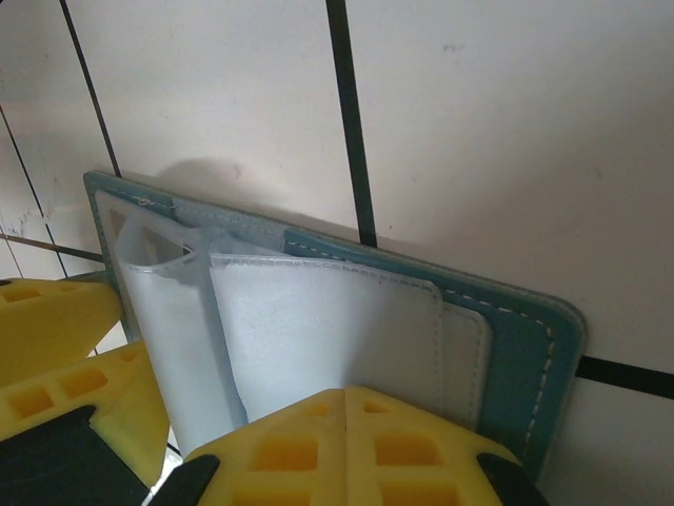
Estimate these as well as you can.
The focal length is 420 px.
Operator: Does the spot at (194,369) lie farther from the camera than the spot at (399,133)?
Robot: yes
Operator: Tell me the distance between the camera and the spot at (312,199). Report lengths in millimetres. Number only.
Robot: 87
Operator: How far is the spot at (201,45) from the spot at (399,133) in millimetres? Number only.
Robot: 53
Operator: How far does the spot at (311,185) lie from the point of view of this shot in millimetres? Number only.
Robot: 85
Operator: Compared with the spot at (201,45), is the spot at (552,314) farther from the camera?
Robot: no
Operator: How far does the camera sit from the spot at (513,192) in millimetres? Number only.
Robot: 61
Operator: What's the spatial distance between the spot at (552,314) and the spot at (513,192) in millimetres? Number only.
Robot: 19
